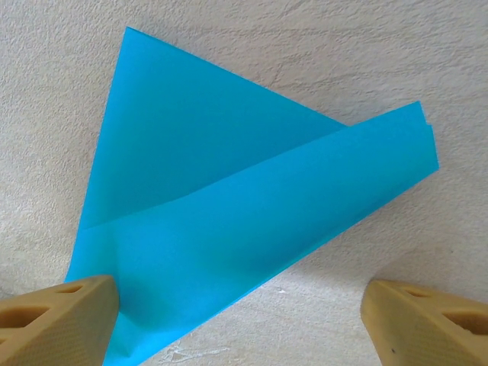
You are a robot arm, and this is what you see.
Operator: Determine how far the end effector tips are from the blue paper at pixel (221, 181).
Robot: 36 mm
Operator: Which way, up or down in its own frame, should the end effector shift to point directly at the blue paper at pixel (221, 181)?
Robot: up
